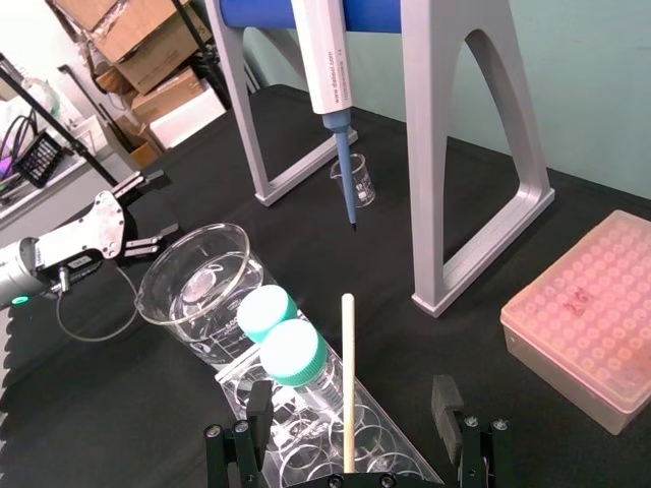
The surface at [585, 31] is farther from the camera than the surface at [217, 238] by 227 mm.
From the lens, the surface at [270, 312] is about 232 mm away.
The depth of the surface at [519, 420] is 258 mm.
